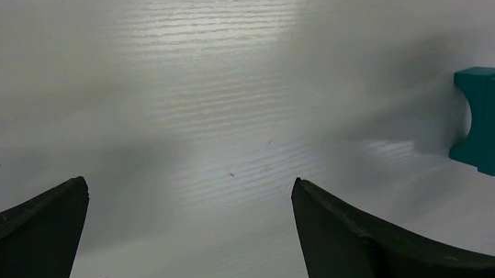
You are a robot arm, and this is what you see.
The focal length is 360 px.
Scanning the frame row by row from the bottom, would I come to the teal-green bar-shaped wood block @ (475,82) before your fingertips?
no

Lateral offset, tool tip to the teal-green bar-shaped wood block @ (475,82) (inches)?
right by 8.4 inches

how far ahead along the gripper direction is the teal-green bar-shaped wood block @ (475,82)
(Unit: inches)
4.9 inches

